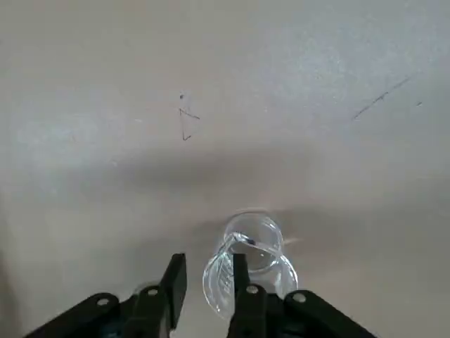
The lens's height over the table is 19 cm.
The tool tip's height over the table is 5 cm.
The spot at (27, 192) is 0 cm above the table.
